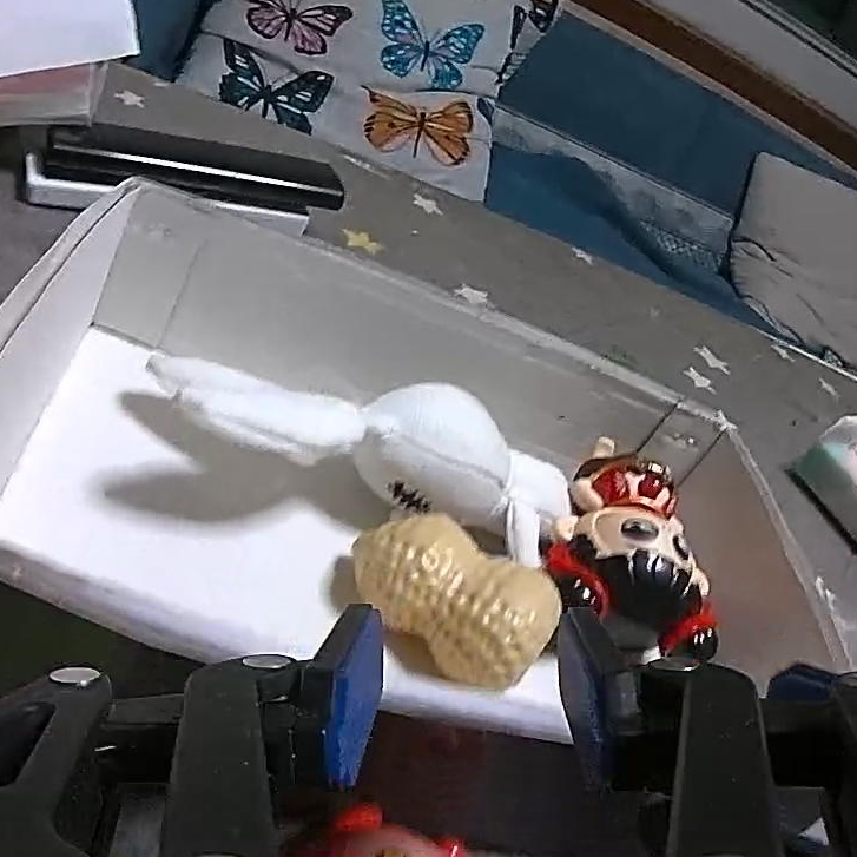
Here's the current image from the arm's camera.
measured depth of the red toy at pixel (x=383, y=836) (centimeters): 20.8
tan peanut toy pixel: (x=454, y=606)
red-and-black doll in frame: Yep
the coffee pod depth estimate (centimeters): Not in view
